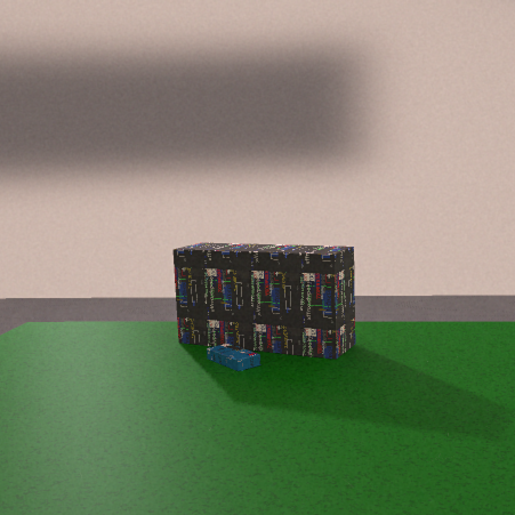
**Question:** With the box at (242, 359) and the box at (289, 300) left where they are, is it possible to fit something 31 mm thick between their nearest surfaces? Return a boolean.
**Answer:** False

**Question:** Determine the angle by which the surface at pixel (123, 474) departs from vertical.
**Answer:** 90°.

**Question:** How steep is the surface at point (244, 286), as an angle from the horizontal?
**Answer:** 90°.

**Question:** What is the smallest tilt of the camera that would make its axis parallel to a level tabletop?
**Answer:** 8°.

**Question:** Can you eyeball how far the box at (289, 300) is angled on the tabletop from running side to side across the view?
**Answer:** 27°.

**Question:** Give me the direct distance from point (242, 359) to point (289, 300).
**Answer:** 77 mm.

